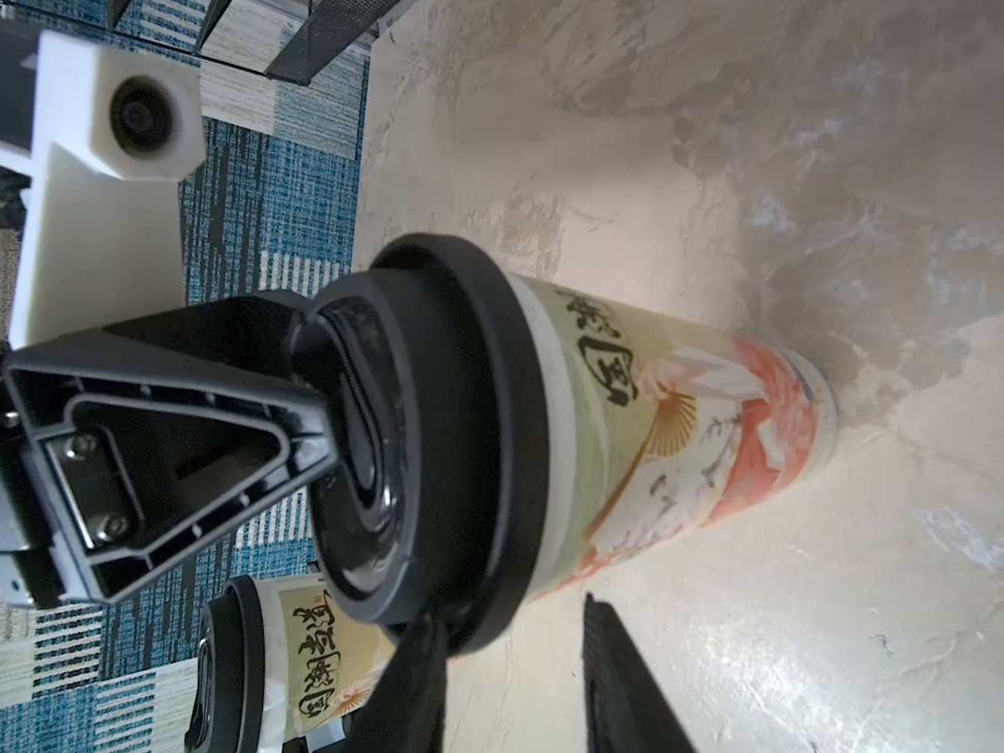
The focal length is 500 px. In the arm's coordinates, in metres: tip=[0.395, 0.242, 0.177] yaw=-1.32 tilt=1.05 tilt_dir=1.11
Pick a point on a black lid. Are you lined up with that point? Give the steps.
Black lid: pixel (414, 346)
Spot straight below the gripper: (863, 534)
Gap right in the image ≈ -0.010 m
Gap up in the image ≈ 0.051 m
Image right, in the arm's axes = (cos(yaw), sin(yaw)) = (cos(-1.32), sin(-1.32)) = (0.248, -0.969)
Image up, in the arm's axes = (-sin(yaw), cos(yaw)) = (0.969, 0.248)
Move = gap right · image right + gap up · image up = -0.010 · (0.248, -0.969) + 0.051 · (0.969, 0.248) = (0.047, 0.022) m
Goal = tip + move = (0.395, 0.242) + (0.047, 0.022) = (0.442, 0.264) m
Length of the move = √(0.047² + 0.022²) = 0.052 m
Lined up (within 0.02 m)? 0.052 ≥ 0.02, so no
